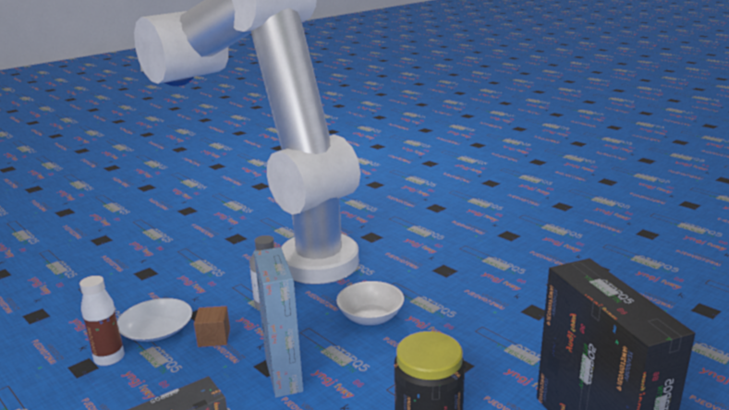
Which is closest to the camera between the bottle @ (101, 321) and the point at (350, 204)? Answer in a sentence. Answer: That would be the bottle @ (101, 321).
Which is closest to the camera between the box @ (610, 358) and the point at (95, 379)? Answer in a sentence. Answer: That would be the box @ (610, 358).
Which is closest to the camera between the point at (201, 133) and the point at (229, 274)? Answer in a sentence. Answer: That would be the point at (229, 274).
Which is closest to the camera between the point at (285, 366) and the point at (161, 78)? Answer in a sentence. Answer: That would be the point at (285, 366).
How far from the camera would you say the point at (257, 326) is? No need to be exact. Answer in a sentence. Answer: It's roughly 1052mm from the lens.
